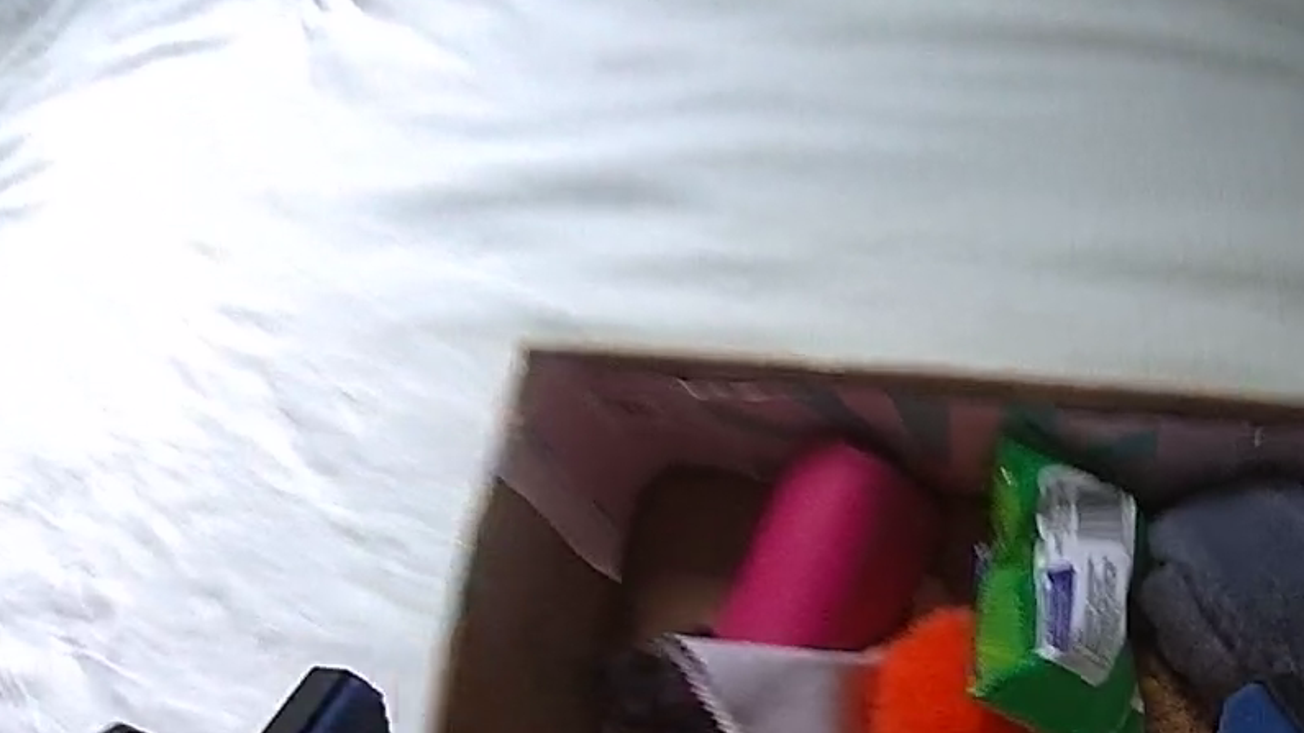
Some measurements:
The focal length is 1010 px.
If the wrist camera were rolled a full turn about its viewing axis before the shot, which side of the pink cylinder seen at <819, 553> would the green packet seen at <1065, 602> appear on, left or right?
Right.
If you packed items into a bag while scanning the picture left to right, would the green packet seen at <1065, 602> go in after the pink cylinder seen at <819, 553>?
Yes.
